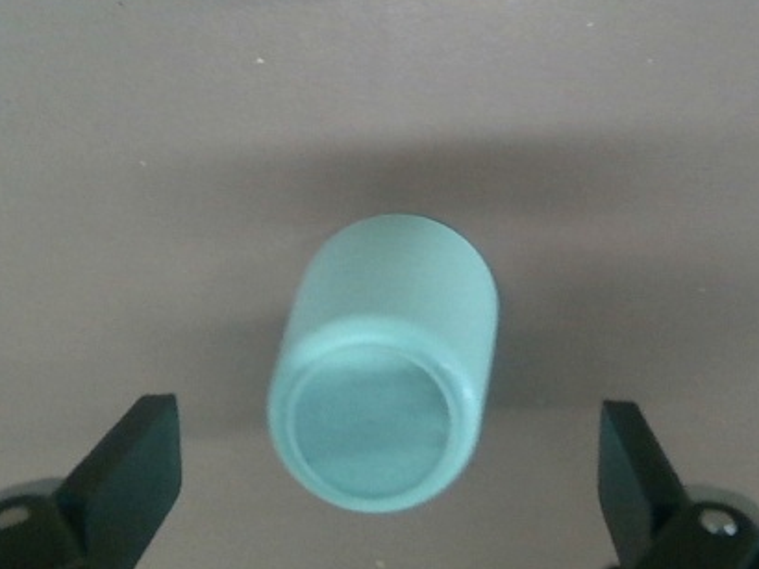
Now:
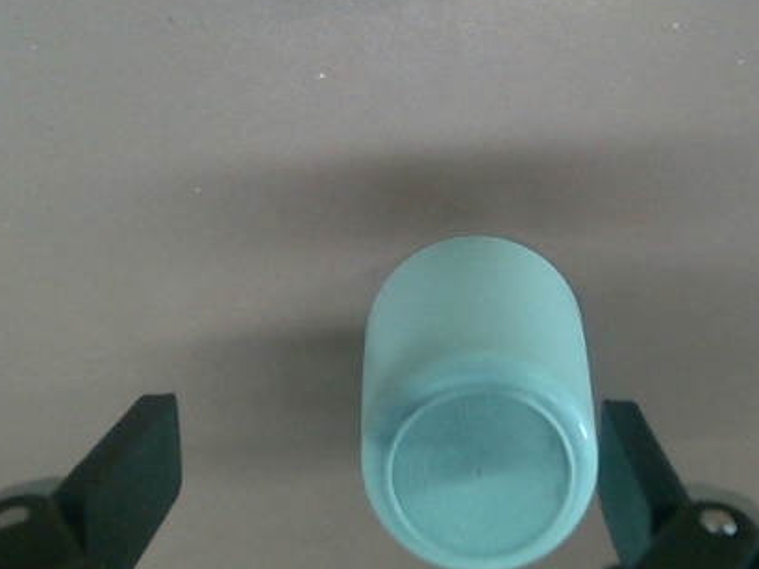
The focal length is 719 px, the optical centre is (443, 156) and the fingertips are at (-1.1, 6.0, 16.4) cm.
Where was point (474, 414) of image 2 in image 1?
[367, 372]
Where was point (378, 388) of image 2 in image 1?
[289, 349]
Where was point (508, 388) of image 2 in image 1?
[399, 350]
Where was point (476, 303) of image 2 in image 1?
[386, 274]
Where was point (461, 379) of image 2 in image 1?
[357, 340]
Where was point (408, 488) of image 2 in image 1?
[308, 436]
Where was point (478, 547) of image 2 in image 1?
[371, 489]
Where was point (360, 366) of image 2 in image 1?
[283, 331]
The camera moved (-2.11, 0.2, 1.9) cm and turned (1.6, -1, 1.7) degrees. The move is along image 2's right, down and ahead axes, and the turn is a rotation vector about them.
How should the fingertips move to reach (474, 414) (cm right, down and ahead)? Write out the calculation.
Same point in image 1: (367, 372)
Lens distortion: small
Without the rotation = (367, 372) rotated by (-1.6, 1, -1.7) degrees = (386, 396)
Disparity in x = 386 − 474 = -88 px
Pixels from centre = 386 − 443 = -57 px
Depth = (focal length × move right − pixels from centre × move ahead) / disparity = (719 × (-2.11) − (-57) × 1.9) / (-88) = (-1517.09 − (-108.3)) / (-88) = -1408.79 / (-88) = 16.0 cm
Right of the camera = (x − centre x) × depth / focal length = (474 − 443) × 16.0 / 719 = 0.7 cm
Down from the camera = (y − centre y) × depth / focal length = (414 − 156) × 16.0 / 719 = 5.7 cm
From the fingertips = (right, down, depth) − fingertips = (0.7, 5.7, 16.0) − (-1.1, 6.0, 16.4) = (1.8, -0.3, -0.4) cm
Would the fingertips close on that exact spot? yes
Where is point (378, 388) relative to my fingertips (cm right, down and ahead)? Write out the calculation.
Same point in image 1: (289, 349)
Lens distortion: small
Without the rotation = (289, 349) rotated by (-1.6, 1, -1.7) degrees = (307, 374)
Disparity in x = 307 − 378 = -71 px
Pixels from centre = 307 − 443 = -136 px
Depth = (focal length × move right − pixels from centre × move ahead) / disparity = (719 × (-2.11) − (-136) × 1.9) / (-71) = (-1517.09 − (-258.4)) / (-71) = -1258.69 / (-71) = 17.7 cm
Right of the camera = (x − centre x) × depth / focal length = (378 − 443) × 17.7 / 719 = -1.6 cm
Down from the camera = (y − centre y) × depth / focal length = (388 − 156) × 17.7 / 719 = 5.7 cm
From the fingertips = (right, down, depth) − fingertips = (-1.6, 5.7, 17.7) − (-1.1, 6.0, 16.4) = (-0.5, -0.3, 1.3) cm
Would the fingertips close on that exact spot? maybe
